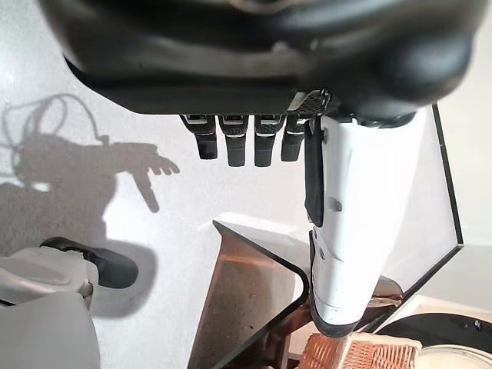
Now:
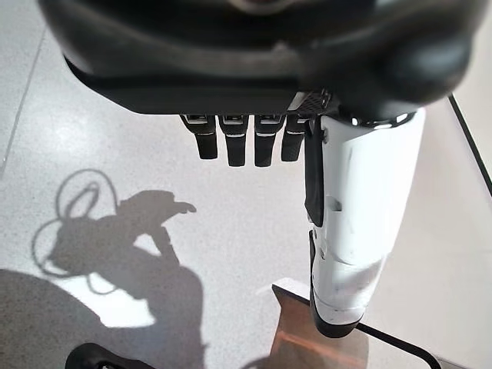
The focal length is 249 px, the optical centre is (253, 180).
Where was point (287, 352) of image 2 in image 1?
[228, 268]
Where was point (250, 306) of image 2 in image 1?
[192, 240]
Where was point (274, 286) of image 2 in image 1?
[214, 221]
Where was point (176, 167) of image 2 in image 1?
[95, 119]
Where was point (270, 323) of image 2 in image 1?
[213, 251]
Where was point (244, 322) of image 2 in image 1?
[188, 253]
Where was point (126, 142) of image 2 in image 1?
[27, 98]
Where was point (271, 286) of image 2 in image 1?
[212, 221]
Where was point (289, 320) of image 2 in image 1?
[229, 246]
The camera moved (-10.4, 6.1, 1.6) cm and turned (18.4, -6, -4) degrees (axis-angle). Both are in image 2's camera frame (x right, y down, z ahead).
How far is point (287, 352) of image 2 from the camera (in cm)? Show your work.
In image 1: (228, 268)
Lens distortion: small
With the camera's turn undone = (228, 268) rotated by (-18.4, 6, 4) degrees = (242, 371)
Disparity in x = 242 - 287 = -45 px
Pixels from centre = 242 - 253 = -11 px
Depth = (focal length * move right - pixels from centre * move ahead) / disparity = (249 * (-10.4) - (-11) * 1.6) / (-45) = (-2589.6 - (-17.6)) / (-45) = -2572 / (-45) = 57.2 cm
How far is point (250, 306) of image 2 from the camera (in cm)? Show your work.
In image 1: (192, 240)
Lens distortion: small
With the camera's turn undone = (192, 240) rotated by (-18.4, 6, 4) degrees = (205, 328)
Disparity in x = 205 - 250 = -45 px
Pixels from centre = 205 - 253 = -48 px
Depth = (focal length * move right - pixels from centre * move ahead) / disparity = (249 * (-10.4) - (-48) * 1.6) / (-45) = (-2589.6 - (-76.8)) / (-45) = -2512.8 / (-45) = 55.8 cm
